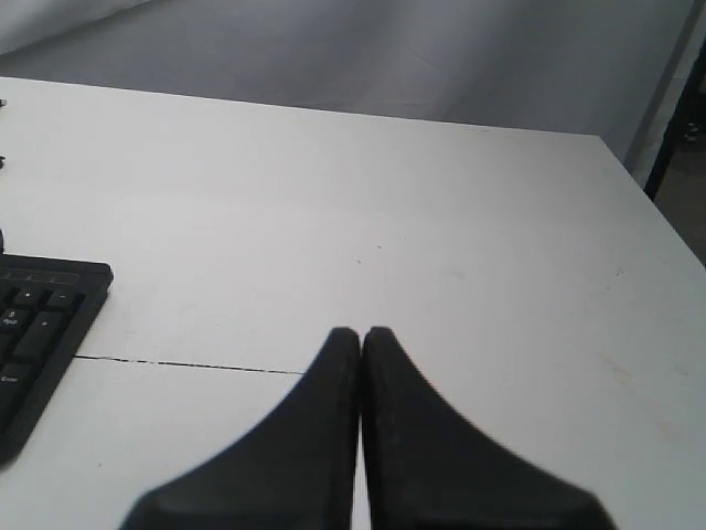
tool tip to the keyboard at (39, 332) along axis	6.6 inches.
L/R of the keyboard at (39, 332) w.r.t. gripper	Left.
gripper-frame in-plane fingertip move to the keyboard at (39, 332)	Left 6.8 inches and down 3.1 inches.
